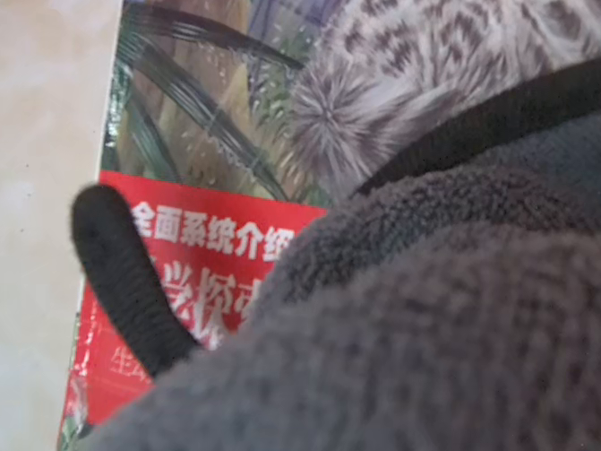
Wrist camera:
[request] Does the camera see pixel (498, 62) from a shorter distance than pixel (283, 85)? True or false?
[reply] True.
[request] is pixel (470, 54) closer than 8 inches to the camera
True or false?
[reply] True.
[request] please estimate depth for pixel (514, 47)
[reply] The depth is 3.8 inches.
[request] Which one's nearer, pixel (389, 140) or pixel (168, 9)?
[reply] Pixel (389, 140), I think.
[request] Guess how far pixel (198, 278) is from the lens.
[reply] Pixel (198, 278) sits about 5.1 inches away.
